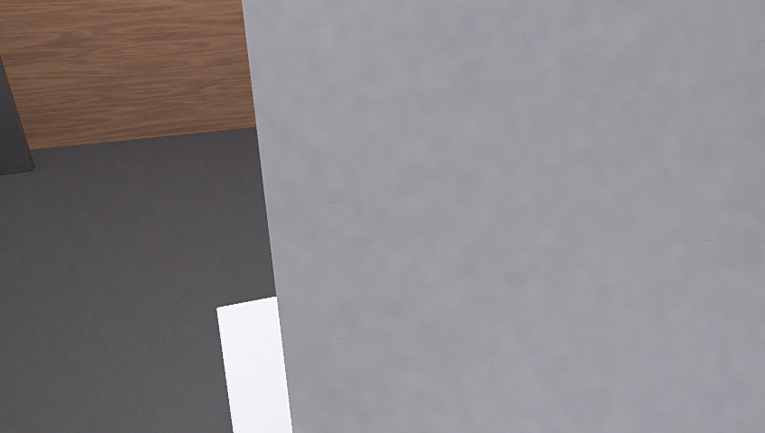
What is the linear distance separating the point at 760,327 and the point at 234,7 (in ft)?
11.371

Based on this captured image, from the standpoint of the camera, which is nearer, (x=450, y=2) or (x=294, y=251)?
(x=450, y=2)

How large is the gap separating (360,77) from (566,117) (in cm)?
7.9

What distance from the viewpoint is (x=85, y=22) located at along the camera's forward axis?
3212 millimetres

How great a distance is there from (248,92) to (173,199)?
98.5cm

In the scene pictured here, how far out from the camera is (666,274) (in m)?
0.249

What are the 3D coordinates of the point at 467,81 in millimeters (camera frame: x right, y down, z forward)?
(32, -50, 230)

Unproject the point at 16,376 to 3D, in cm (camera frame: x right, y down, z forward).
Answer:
(-110.8, 48.5, 186.6)

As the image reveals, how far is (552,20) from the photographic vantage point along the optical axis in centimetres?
21.3

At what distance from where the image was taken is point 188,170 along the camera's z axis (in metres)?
3.163

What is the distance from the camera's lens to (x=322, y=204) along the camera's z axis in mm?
271

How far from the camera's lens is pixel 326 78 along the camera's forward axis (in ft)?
0.797

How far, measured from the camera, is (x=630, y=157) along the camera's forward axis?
0.755 ft

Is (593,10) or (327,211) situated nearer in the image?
(593,10)

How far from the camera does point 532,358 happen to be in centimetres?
28.5

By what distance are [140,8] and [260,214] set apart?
140.2cm

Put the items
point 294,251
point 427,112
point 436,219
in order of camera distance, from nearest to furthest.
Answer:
point 427,112
point 436,219
point 294,251

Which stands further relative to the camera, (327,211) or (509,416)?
(509,416)

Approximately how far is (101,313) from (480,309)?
7.004 feet

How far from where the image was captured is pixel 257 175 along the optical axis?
3.105 m

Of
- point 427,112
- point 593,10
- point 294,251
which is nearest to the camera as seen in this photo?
point 593,10

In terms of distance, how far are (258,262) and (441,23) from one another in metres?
2.254

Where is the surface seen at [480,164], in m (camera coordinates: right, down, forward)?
(0.039, -0.021, 0.245)
